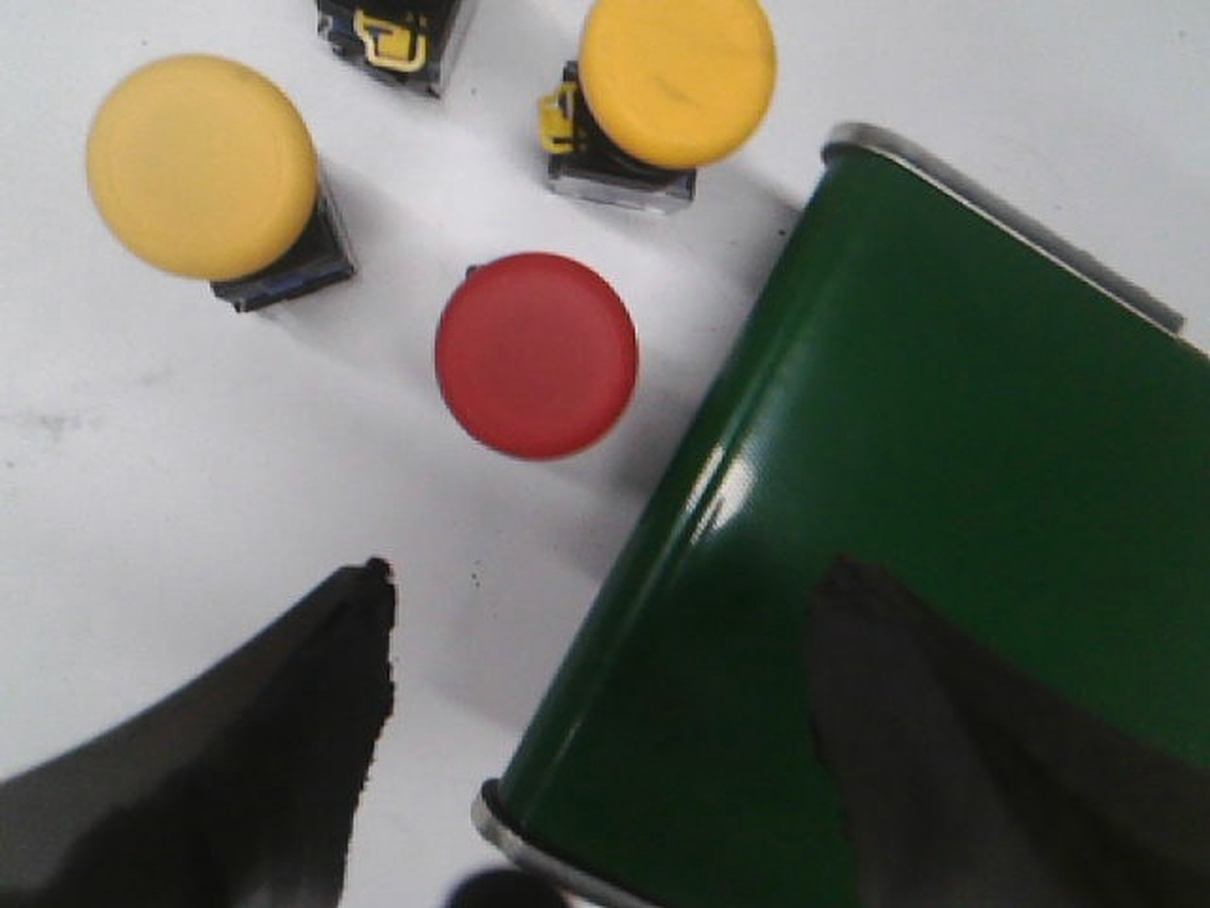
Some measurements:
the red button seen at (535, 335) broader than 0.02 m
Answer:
Yes.
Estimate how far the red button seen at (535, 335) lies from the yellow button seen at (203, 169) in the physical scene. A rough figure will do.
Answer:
0.06 m.
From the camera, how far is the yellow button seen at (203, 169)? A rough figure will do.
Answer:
0.16 m.
